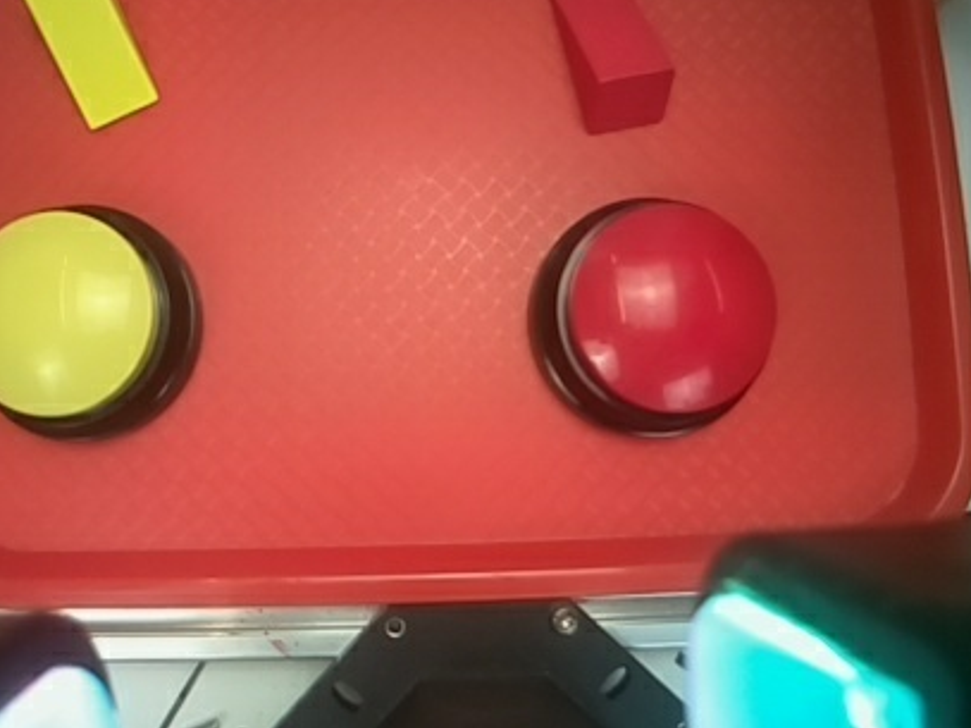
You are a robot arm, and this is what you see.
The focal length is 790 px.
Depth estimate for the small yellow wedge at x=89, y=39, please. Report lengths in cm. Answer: Approximately 29.1 cm
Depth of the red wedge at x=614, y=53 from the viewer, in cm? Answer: Approximately 28.8 cm
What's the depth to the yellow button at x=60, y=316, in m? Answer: Approximately 0.264 m
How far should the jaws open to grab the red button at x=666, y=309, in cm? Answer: Approximately 7.7 cm
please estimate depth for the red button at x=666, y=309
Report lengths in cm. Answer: Approximately 26.8 cm
